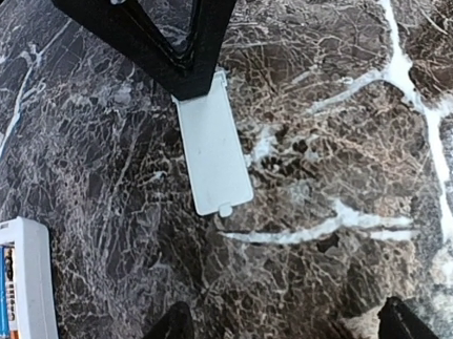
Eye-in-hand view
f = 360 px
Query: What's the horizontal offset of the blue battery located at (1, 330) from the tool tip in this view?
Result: left by 122 millimeters
